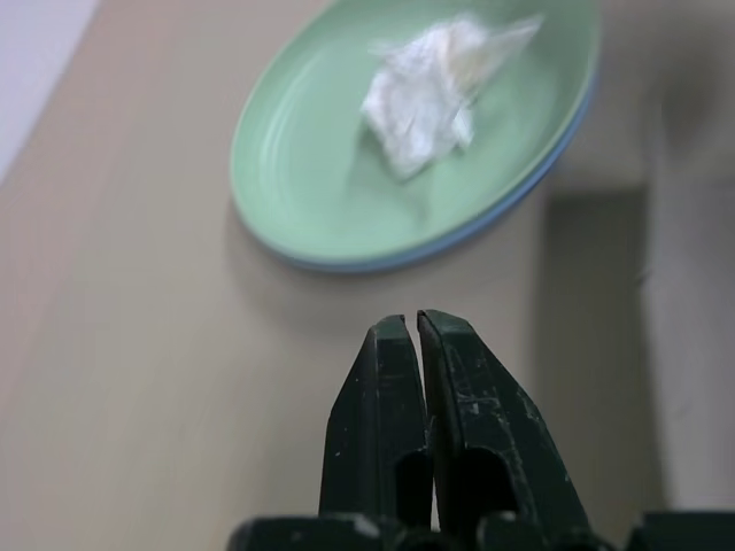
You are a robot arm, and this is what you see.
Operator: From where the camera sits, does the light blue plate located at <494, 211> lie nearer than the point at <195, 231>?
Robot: Yes.
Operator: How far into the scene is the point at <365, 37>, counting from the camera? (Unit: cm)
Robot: 28
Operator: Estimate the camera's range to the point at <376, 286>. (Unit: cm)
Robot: 22
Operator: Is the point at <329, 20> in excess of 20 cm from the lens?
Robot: Yes.
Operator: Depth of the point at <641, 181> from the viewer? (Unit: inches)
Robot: 7
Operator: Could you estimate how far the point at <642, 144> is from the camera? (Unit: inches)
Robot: 7
